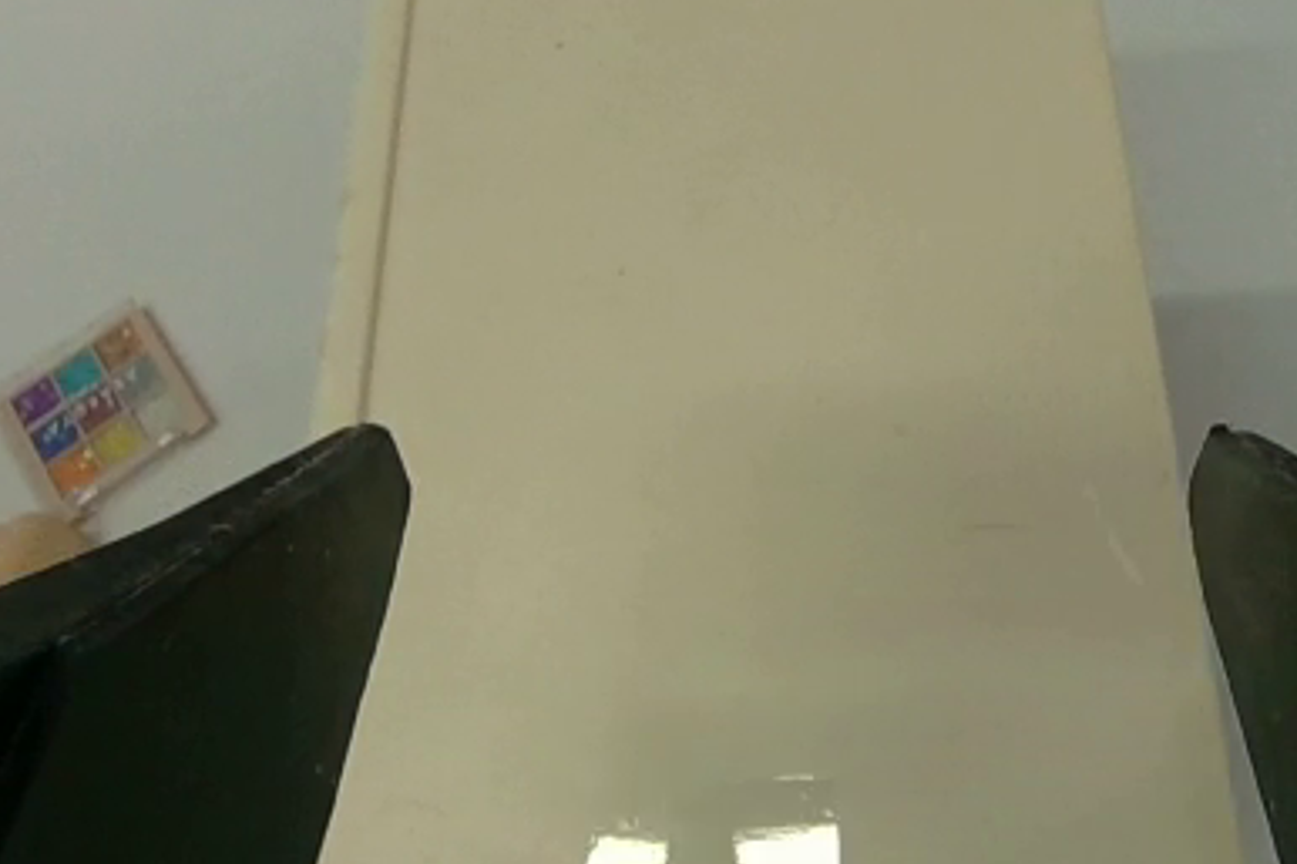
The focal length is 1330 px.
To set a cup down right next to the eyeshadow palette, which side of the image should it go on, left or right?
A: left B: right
A
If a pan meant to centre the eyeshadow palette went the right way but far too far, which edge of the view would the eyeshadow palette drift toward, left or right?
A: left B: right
B
